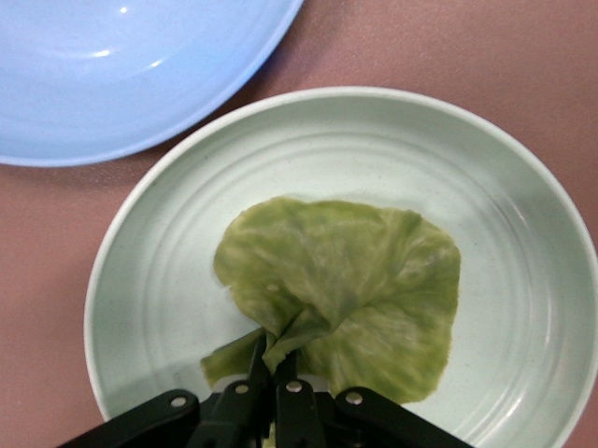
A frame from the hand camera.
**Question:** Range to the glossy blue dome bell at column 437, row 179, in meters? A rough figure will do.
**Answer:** No glossy blue dome bell visible.

**Question:** Point to a green leaf, then give the depth in meters.
**Answer:** column 346, row 289, 0.15 m

**Question:** I'd like to know the distance between point column 294, row 216 and the plate at column 168, row 308. In meters, please. A rough figure will do.
**Answer:** Approx. 0.07 m.

**Question:** Please estimate how far point column 360, row 356 lies from point column 507, row 33. In meters, please. A rough figure will do.
**Answer:** Approx. 0.14 m.

**Question:** If I drew a straight line from point column 404, row 35 to point column 274, row 294, how long would it be, in meters? A rough figure will do.
**Answer:** Approx. 0.11 m.

